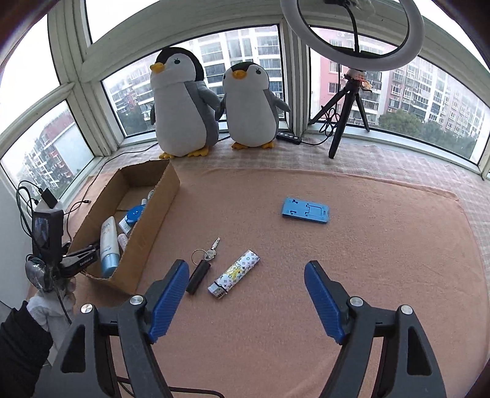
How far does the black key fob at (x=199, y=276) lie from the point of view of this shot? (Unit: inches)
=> Roughly 9.7 inches from the viewpoint.
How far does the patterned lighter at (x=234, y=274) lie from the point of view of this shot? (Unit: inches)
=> Roughly 9.6 inches from the viewpoint.
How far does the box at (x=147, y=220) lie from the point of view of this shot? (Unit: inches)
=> Roughly 10.9 inches from the viewpoint.
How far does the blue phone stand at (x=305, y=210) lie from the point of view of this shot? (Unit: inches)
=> Roughly 11.9 inches from the viewpoint.
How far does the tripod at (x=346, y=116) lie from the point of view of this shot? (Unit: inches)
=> Roughly 13.4 inches from the viewpoint.
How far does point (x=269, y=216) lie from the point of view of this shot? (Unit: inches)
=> Roughly 12.2 inches from the viewpoint.
